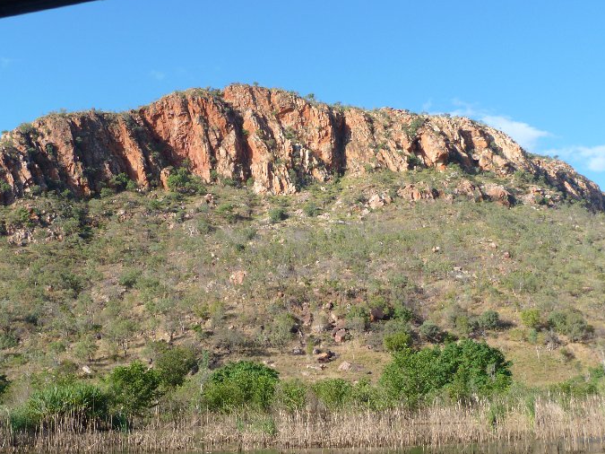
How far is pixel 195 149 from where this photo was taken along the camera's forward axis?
6694 cm

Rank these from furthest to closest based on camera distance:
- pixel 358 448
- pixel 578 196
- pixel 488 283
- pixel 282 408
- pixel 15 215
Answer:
pixel 578 196 → pixel 15 215 → pixel 488 283 → pixel 282 408 → pixel 358 448

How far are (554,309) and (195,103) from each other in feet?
155

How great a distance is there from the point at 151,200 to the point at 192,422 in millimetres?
42319

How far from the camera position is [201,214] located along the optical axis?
5724cm

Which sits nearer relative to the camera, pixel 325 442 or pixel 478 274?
pixel 325 442

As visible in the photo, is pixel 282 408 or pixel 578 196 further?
pixel 578 196

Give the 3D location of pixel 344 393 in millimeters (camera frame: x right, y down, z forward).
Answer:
(1478, 5838, 20657)

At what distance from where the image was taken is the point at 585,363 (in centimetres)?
3155

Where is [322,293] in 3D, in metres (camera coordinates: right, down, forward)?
(1.40, 4.75, 42.00)

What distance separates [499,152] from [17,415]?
6470cm

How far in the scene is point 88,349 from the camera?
1305 inches

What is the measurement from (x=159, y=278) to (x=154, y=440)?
94.7 feet

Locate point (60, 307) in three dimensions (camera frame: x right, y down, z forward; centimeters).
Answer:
(-1663, 551, 4050)

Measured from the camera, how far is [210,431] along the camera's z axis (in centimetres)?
1843

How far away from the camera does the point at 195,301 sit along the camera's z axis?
1618 inches

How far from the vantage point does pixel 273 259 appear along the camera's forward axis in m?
47.5

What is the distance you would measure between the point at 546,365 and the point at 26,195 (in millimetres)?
45092

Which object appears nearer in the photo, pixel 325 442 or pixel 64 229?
pixel 325 442

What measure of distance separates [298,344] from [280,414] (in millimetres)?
16773

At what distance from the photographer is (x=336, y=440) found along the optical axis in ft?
54.6

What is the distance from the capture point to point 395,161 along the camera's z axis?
6558 cm

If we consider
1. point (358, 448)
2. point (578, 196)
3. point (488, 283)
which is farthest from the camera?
point (578, 196)
